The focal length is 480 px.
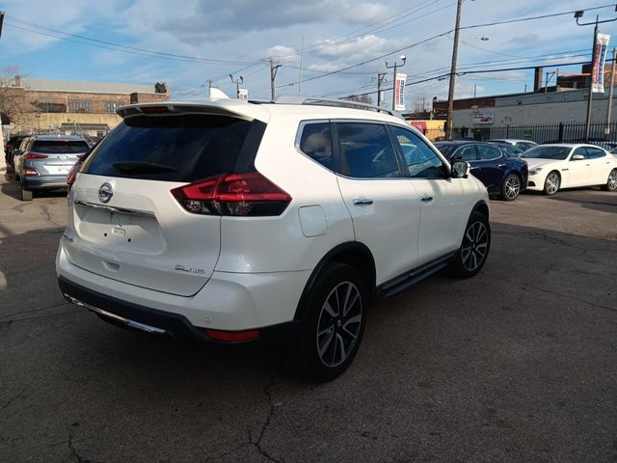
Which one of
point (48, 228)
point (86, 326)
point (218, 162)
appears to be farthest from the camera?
point (48, 228)

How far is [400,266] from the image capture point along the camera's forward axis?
12.9ft

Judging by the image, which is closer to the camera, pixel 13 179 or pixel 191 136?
pixel 191 136

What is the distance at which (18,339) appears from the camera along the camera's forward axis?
393 centimetres

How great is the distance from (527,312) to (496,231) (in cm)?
407

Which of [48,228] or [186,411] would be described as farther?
[48,228]

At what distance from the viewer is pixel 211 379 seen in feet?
10.9

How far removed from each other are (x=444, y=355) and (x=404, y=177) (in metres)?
1.45

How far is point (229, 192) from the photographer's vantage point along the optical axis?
260cm

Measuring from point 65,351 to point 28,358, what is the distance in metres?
0.25

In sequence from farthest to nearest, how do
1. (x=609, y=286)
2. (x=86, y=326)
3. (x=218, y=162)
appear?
(x=609, y=286) > (x=86, y=326) > (x=218, y=162)

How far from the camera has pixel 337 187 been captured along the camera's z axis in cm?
315

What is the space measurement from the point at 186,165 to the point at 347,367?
1796 mm

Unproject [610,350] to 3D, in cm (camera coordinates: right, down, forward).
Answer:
(236, 93, 378)

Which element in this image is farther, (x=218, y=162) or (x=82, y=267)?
(x=82, y=267)

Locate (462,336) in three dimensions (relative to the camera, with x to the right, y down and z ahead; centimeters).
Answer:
(128, 87, 404)

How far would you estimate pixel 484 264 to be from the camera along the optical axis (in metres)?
6.16

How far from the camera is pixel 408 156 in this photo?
13.9 feet

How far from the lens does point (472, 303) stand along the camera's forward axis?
4.82 m

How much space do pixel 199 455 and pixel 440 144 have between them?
38.4 feet

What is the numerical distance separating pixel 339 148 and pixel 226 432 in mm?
1945

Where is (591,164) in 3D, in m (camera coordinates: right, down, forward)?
(8.65, -2.05, 14.77)

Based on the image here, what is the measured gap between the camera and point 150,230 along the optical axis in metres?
2.81
